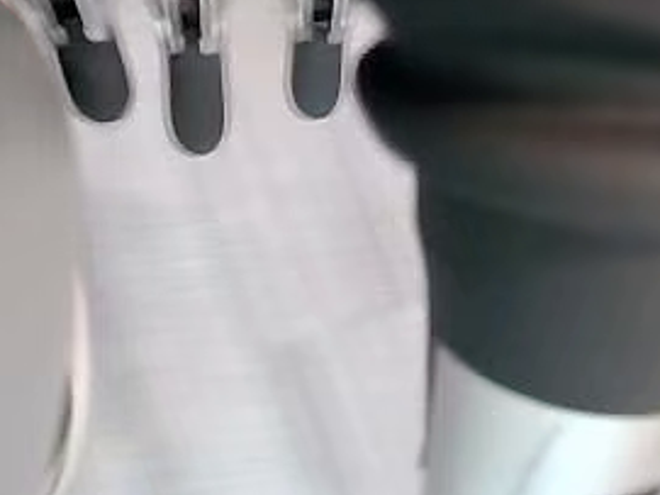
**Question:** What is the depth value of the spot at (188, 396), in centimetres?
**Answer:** ~59 centimetres

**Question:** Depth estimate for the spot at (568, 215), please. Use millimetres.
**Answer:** ~58 millimetres

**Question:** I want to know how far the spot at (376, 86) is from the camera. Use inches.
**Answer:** ~3 inches

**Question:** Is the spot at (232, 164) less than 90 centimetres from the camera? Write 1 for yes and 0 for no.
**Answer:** 1

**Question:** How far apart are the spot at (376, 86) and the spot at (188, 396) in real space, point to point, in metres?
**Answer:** ~0.56 metres

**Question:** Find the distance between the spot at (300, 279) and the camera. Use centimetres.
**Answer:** ~61 centimetres

